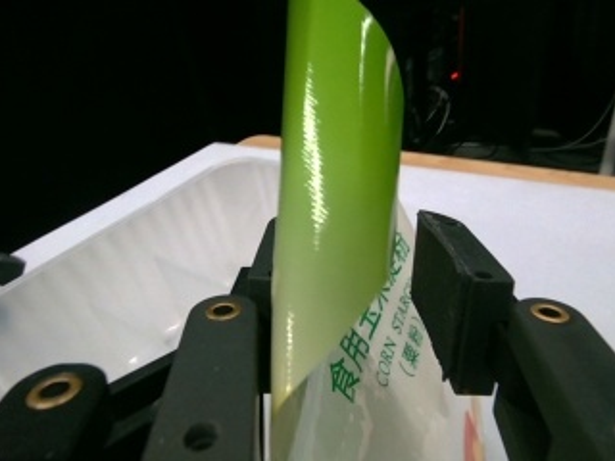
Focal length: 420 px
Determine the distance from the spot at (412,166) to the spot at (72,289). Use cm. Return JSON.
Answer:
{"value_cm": 34.6}
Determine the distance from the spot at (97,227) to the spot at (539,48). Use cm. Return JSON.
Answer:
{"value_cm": 143.9}
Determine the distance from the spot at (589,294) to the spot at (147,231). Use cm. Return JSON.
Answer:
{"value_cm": 29.1}
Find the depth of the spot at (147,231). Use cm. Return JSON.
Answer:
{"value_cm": 27.5}
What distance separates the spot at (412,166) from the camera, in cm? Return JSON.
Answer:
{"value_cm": 45.7}
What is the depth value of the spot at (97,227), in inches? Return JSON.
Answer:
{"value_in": 18.5}
